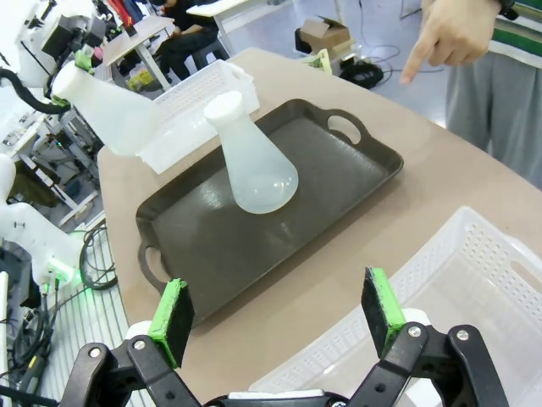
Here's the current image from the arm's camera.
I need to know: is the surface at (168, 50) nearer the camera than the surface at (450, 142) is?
No

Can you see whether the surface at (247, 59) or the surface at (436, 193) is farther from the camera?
surface at (247, 59)

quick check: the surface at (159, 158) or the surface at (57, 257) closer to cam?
surface at (159, 158)

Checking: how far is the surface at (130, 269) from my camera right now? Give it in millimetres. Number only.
493

